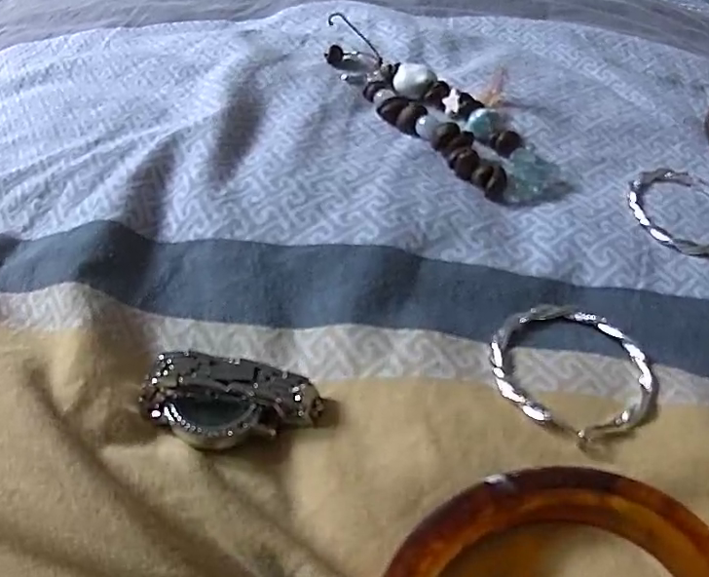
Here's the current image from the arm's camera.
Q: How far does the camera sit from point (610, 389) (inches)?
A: About 5.0 inches
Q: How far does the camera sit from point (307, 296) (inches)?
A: About 5.8 inches
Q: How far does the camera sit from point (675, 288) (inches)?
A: About 5.8 inches
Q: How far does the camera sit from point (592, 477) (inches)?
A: About 4.1 inches
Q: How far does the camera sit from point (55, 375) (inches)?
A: About 5.1 inches
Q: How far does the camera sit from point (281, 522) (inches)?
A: About 4.1 inches
